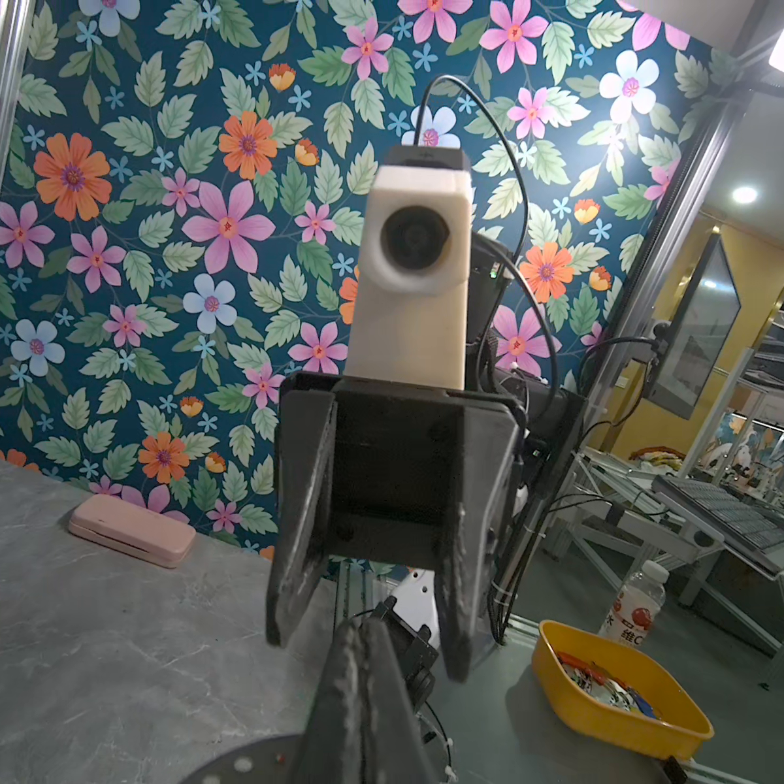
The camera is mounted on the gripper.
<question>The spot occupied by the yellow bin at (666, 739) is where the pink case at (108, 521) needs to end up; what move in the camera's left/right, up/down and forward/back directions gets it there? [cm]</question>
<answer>78.9 centimetres to the right, 28.4 centimetres down, 1.1 centimetres back</answer>
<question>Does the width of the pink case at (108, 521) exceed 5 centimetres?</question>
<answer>yes</answer>
